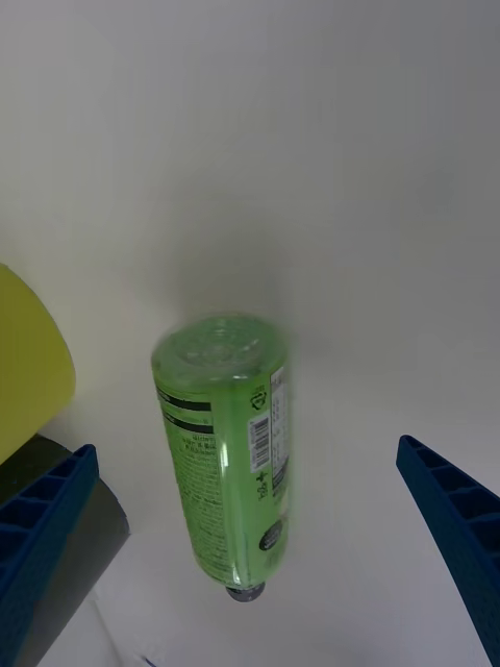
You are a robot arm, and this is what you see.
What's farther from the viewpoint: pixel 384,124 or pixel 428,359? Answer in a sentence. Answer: I think pixel 428,359.
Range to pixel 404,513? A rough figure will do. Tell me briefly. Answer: About 0.23 m.
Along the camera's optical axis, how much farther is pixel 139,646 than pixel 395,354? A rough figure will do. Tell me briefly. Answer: Roughly 0.50 m farther from the camera.
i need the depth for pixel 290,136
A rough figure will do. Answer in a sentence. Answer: I'd estimate 0.16 m.
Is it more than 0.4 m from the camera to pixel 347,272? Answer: No.
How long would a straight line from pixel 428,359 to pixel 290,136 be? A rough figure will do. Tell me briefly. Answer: Straight line: 0.11 m.
